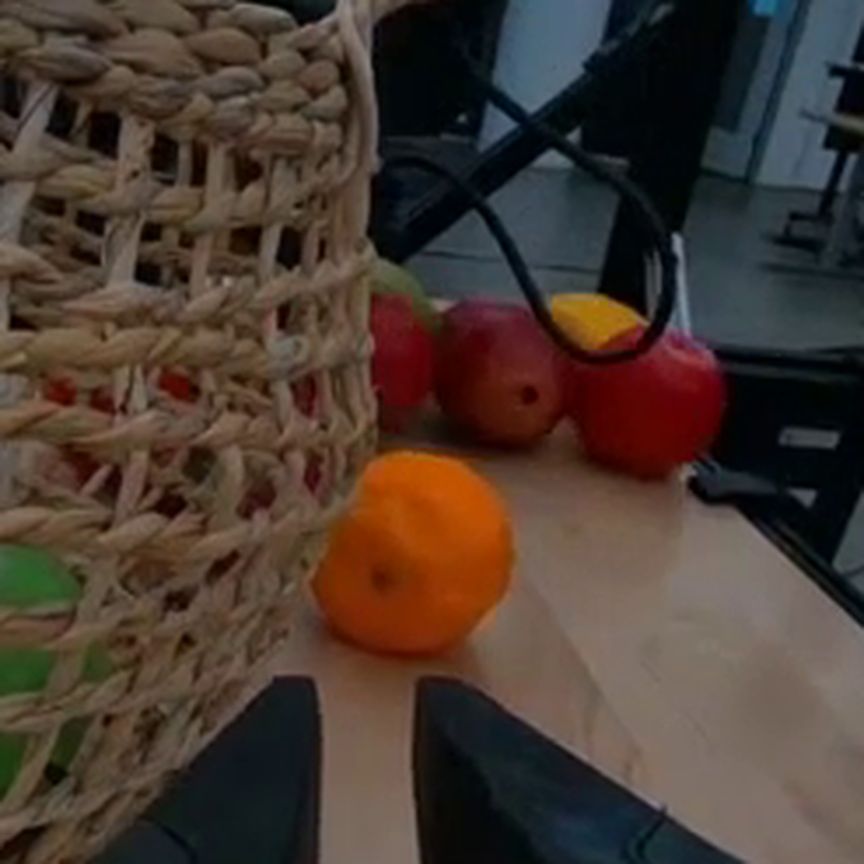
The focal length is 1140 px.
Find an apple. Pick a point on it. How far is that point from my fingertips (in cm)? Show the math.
Where the fingertips would meet: at (387, 742), depth ~ 11.0 cm
Apple: at (501, 369), depth ~ 62.3 cm
Ahead = object depth - fingertip depth = 62.3 - 11.0 = 51.3 cm
Right of the fingertips ~ 11.1 cm
Down from the fingertips ~ -11.6 cm
Total distance = sqrt(ahead**2 + right**2 + down**2) = sqrt(51.3**2 + 11.1**2 + (-11.6)**2) = 53.8 cm
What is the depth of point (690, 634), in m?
0.471
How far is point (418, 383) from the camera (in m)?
0.648
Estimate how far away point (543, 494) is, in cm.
58.7
